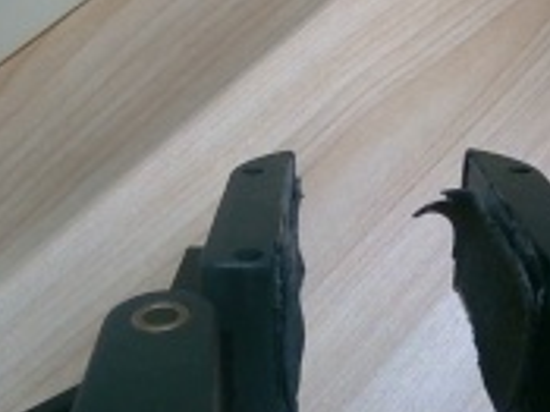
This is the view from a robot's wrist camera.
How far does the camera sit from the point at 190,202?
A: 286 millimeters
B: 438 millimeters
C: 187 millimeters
C: 187 millimeters
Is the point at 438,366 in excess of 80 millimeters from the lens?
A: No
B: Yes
B: Yes
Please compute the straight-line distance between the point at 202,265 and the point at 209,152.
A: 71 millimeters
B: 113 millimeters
B: 113 millimeters
